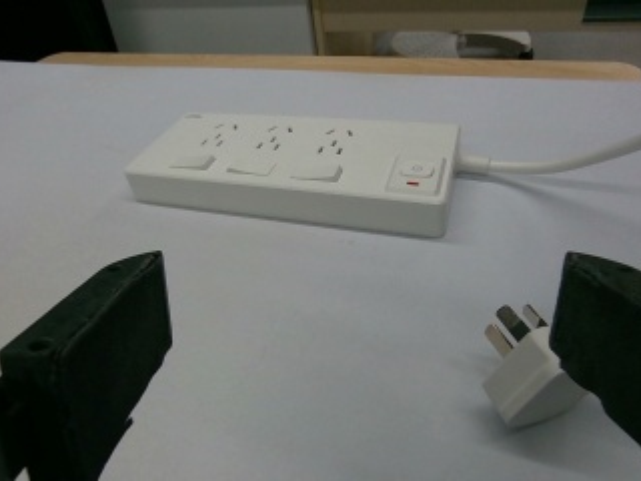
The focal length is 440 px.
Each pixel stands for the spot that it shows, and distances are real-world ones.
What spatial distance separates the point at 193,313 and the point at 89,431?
0.527 feet

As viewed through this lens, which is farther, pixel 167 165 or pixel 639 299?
pixel 167 165

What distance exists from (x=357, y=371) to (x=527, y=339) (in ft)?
0.236

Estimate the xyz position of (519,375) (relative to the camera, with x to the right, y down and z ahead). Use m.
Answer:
(0.067, 0.045, 0.146)

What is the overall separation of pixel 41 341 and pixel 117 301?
0.044 feet

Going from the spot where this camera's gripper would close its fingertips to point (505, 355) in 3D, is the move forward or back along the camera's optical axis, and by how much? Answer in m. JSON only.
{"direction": "forward", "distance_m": 0.053}

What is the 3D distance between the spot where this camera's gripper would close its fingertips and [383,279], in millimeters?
115

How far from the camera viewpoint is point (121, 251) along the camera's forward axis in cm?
26.7

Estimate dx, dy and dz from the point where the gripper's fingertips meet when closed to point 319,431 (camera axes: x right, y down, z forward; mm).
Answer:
(-9, 68, 57)

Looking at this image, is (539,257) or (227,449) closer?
(227,449)

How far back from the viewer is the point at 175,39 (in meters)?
1.638

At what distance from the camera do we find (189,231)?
0.897ft

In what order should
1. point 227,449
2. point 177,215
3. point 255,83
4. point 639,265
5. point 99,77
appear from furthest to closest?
point 99,77 > point 255,83 > point 177,215 > point 639,265 > point 227,449

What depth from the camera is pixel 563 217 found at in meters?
0.242

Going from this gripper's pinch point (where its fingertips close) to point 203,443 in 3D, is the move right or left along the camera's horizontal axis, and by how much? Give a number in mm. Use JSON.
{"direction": "left", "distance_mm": 55}

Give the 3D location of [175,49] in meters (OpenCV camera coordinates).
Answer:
(-0.559, -0.737, 1.667)

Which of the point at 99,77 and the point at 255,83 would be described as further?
the point at 99,77

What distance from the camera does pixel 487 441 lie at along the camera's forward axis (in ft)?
0.522

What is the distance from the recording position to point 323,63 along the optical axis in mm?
516

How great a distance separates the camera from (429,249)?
23.6 cm

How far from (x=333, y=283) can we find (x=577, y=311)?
0.147 meters

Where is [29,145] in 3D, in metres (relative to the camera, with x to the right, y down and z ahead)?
(-0.269, -0.088, 0.399)

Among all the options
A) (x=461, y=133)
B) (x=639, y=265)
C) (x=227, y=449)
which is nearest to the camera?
(x=227, y=449)

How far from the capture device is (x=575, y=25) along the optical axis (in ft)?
4.084

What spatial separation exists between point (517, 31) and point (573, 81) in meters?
1.139

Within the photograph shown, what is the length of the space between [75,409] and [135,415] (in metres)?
0.138

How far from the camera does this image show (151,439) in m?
0.175
